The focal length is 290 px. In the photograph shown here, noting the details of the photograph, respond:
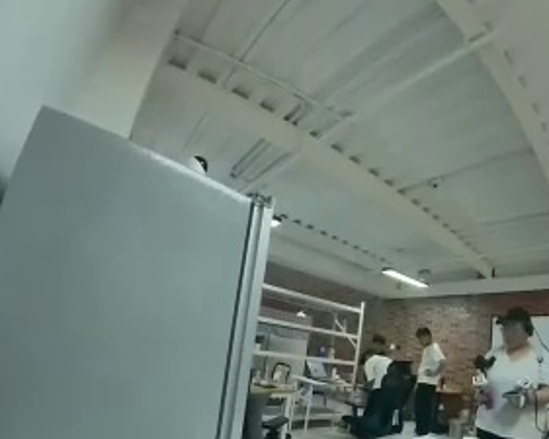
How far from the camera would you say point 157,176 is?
2.764 feet

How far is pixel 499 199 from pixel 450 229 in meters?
1.266

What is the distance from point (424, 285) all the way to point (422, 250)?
33.12 inches

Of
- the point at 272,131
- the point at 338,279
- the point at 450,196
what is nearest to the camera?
the point at 272,131

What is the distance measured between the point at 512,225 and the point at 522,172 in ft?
5.130

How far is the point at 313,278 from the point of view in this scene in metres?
6.272

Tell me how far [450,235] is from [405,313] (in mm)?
2221

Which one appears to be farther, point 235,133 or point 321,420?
point 321,420

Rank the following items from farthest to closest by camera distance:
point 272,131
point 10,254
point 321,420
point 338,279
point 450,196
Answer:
1. point 338,279
2. point 321,420
3. point 450,196
4. point 272,131
5. point 10,254

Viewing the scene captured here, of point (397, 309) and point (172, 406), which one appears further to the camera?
point (397, 309)

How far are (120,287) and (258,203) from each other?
0.548m

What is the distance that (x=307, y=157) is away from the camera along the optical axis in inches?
143.73

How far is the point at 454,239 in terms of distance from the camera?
5.226 metres

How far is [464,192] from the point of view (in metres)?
4.022

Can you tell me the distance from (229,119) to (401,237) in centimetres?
408.4

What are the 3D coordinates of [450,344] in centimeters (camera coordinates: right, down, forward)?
(393.9, 254.2, 552.0)

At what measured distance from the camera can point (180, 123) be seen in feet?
12.475

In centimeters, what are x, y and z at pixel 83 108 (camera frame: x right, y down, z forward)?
(-107.1, -69.6, 155.5)

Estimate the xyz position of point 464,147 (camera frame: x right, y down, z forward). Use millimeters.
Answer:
(2199, -951, 3260)

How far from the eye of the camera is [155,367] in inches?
27.18

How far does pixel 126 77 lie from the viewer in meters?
1.775

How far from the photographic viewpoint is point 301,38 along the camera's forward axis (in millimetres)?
2540
